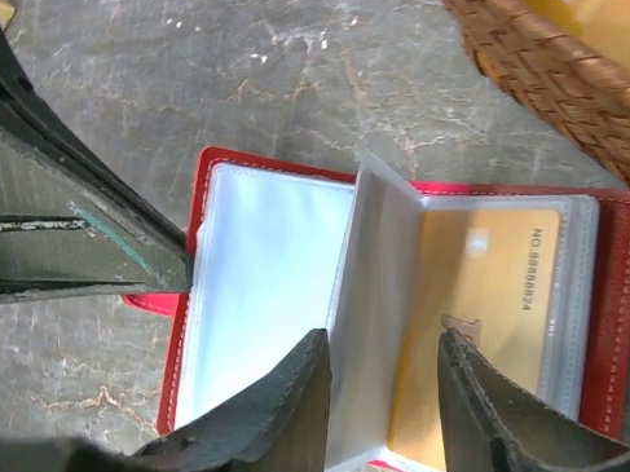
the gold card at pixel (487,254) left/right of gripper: Right
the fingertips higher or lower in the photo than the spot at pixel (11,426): Higher
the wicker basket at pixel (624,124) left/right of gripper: Right
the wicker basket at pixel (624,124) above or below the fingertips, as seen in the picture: Above
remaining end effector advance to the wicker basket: 0.020 m
